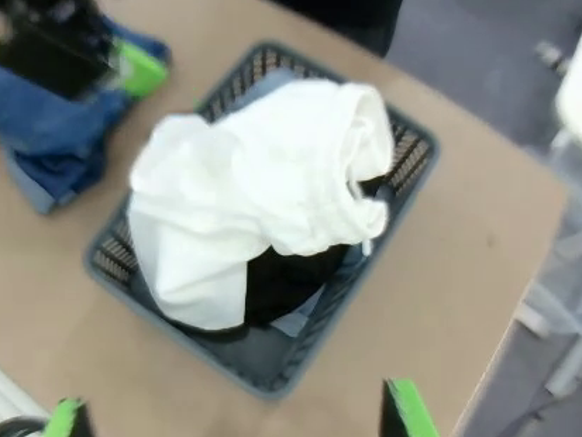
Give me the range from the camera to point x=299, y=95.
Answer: 40 centimeters.
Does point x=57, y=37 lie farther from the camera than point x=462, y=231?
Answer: No.
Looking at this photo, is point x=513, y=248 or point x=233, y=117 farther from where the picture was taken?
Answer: Point x=513, y=248.
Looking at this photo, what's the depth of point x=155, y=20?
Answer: 67 centimeters.
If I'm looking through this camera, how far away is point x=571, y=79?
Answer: 71 centimeters.
